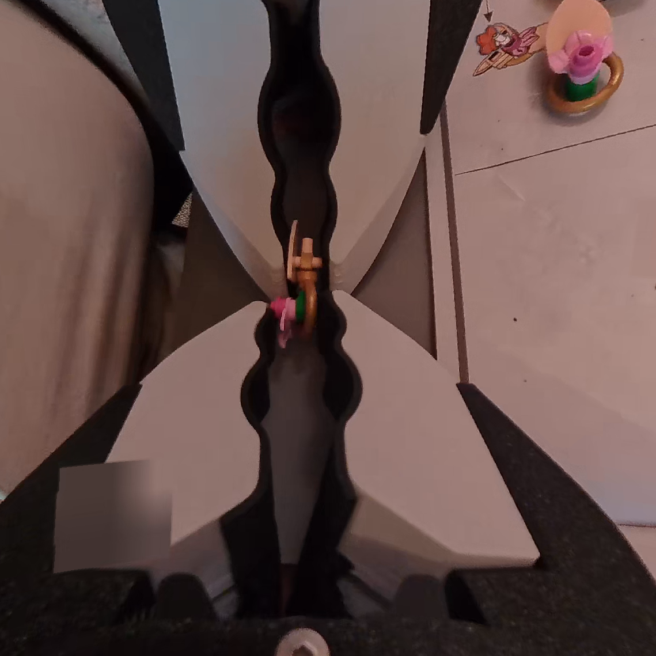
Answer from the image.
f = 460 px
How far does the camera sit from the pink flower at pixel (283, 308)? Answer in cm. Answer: 13.0
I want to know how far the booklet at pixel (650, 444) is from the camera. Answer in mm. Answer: 108
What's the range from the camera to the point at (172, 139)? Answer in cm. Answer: 12.0
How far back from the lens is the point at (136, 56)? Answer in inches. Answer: 4.5
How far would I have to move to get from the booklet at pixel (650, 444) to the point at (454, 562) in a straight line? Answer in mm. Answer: 71
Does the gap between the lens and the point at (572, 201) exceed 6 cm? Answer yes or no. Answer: yes
